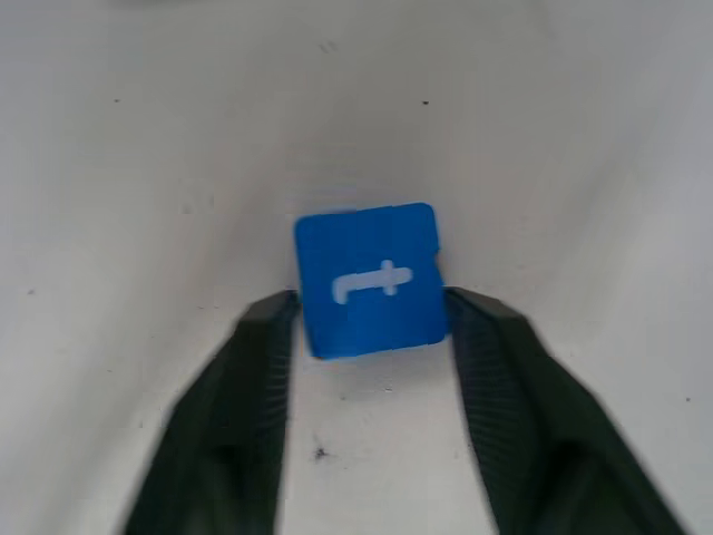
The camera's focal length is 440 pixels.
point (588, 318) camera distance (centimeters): 11.2
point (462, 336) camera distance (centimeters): 8.9
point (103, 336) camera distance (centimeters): 10.2
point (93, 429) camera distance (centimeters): 10.1
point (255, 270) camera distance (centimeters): 10.7
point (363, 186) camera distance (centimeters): 11.2
